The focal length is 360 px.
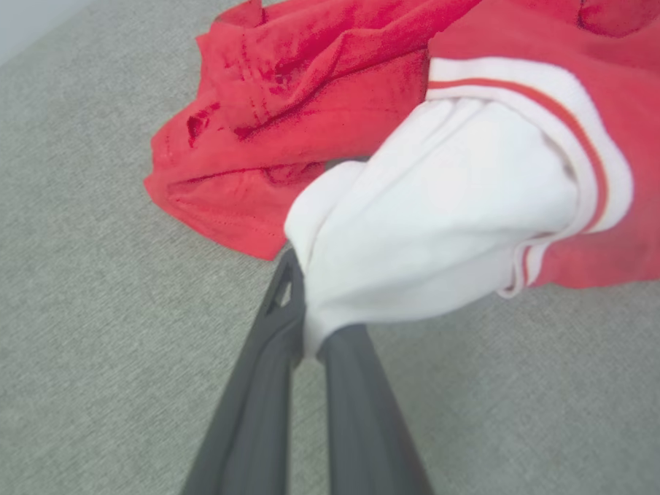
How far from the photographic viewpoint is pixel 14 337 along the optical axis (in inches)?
6.82

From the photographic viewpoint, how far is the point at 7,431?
0.531ft

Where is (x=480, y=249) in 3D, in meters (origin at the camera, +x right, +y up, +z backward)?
(0.039, -0.001, -0.092)

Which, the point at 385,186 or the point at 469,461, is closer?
the point at 385,186

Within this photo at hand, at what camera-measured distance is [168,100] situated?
7.86 inches

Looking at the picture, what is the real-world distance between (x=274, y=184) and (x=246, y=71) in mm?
49

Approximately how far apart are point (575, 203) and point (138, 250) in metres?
0.182

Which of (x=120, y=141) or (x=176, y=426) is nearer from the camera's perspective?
(x=176, y=426)

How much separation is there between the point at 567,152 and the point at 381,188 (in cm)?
4.8

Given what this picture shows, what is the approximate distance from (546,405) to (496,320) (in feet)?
0.132

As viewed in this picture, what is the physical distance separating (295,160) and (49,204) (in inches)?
5.75

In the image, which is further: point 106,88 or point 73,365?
point 106,88

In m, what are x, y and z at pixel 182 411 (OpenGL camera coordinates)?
(-0.065, -0.072, -0.157)

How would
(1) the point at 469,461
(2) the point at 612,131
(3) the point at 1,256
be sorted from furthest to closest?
(3) the point at 1,256 → (1) the point at 469,461 → (2) the point at 612,131

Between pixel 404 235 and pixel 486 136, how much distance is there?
0.114ft

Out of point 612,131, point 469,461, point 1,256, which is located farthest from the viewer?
point 1,256

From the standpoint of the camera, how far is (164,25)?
0.726 feet

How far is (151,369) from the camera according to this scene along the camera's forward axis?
162 mm

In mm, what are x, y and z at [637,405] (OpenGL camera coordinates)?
(132, -68, -150)

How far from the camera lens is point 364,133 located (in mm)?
154

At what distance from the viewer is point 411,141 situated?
98mm

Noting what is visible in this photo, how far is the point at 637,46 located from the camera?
0.105m

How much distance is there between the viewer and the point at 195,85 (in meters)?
0.200
